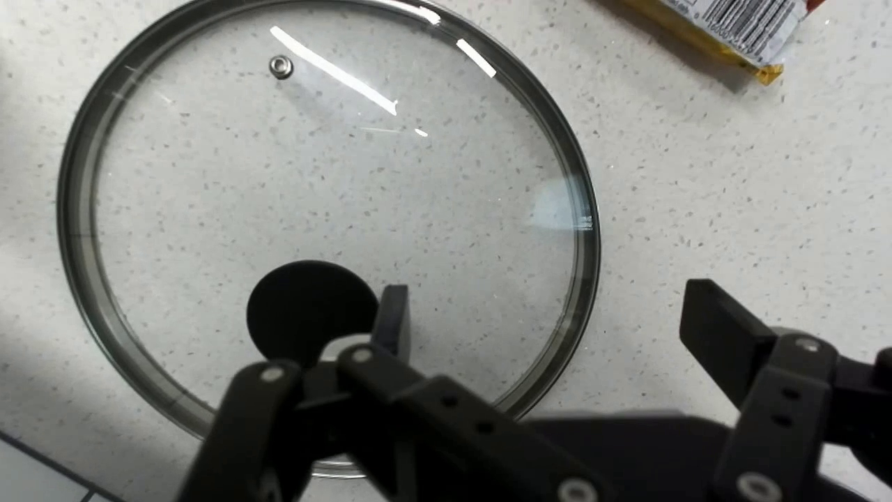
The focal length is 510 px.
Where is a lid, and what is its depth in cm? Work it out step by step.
Pixel: (329, 131)
Endpoints: (59, 226), (592, 193)
Size in pixels = √((592 − 59)² + (226 − 193)²) = 534 px
Real size ≈ 27.6 cm
Distance from the camera = focal length × real size ÷ size in pixels = 510 × 27.6 ÷ 534 = 26.4 cm
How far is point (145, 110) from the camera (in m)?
0.249
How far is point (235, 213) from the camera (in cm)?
26.9
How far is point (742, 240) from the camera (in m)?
0.281
